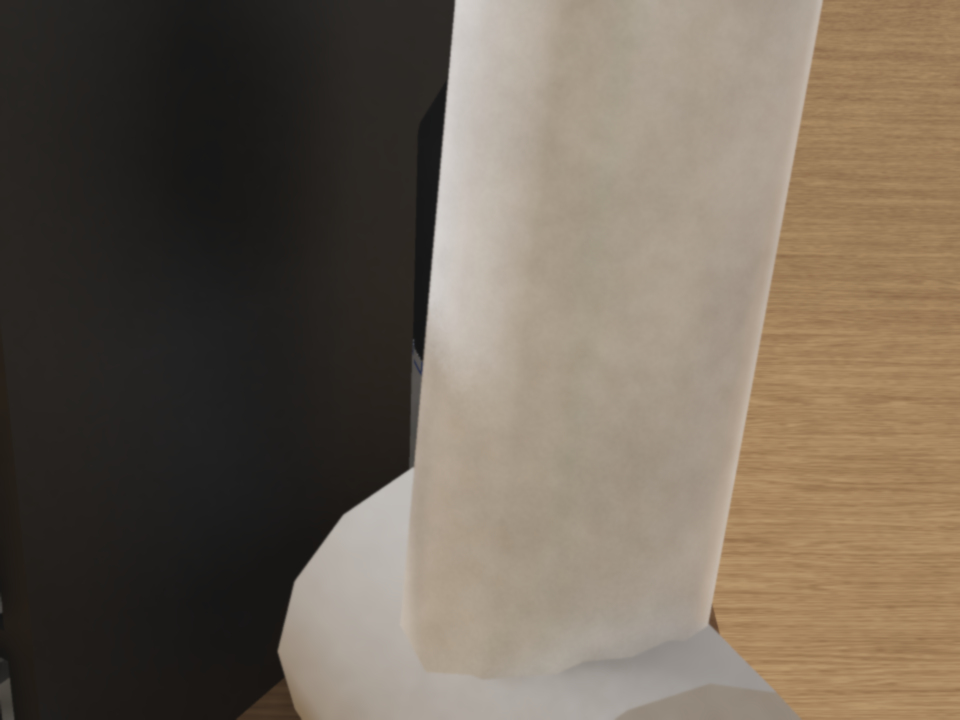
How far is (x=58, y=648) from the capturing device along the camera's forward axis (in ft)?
2.000

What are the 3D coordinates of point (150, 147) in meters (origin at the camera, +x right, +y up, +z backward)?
(-0.099, 0.064, -0.573)

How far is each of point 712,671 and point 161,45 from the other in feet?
0.851

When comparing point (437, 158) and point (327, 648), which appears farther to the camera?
point (437, 158)

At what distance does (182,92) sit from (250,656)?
0.236 meters

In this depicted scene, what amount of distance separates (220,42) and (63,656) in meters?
0.203

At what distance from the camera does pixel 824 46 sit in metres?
3.439

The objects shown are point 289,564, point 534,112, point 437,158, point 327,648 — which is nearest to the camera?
point 534,112

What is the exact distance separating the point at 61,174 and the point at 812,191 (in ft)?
8.009

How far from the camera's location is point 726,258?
15.04 inches

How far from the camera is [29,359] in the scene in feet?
1.821

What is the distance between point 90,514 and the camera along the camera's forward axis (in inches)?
23.72

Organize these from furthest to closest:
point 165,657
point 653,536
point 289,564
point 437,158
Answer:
point 289,564, point 165,657, point 437,158, point 653,536

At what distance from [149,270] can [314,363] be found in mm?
112

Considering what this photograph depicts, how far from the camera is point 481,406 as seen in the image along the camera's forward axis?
0.400m

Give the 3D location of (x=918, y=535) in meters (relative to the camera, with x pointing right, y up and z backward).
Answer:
(0.487, -0.195, -2.112)

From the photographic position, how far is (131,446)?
0.610m

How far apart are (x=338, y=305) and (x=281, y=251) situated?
0.048 m

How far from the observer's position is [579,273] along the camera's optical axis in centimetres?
37.6

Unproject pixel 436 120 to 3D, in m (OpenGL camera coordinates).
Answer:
(-0.014, 0.077, -0.611)

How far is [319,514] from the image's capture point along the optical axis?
0.726 meters

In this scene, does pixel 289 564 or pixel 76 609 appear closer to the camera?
pixel 76 609

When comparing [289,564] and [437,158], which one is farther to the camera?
[289,564]
